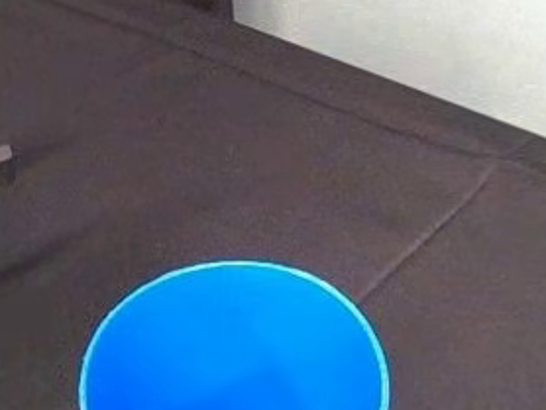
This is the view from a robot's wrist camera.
The surface at 71,271 appears at a camera distance of 41.0 cm.
The surface at 120,273 is at a depth of 40.9 cm.
Measured from the camera, the surface at 40,114 is 53.3 cm away.
The 3D distance between the surface at 57,256 and the surface at 71,271 comes to 1.7 cm.
Seen from the camera, the surface at 197,36 lies at a depth of 60.7 cm.
Out of the surface at 370,124 and the surface at 57,256, closest to the camera is the surface at 57,256.
From the look of it, the surface at 472,179 is 45.4 cm from the camera.
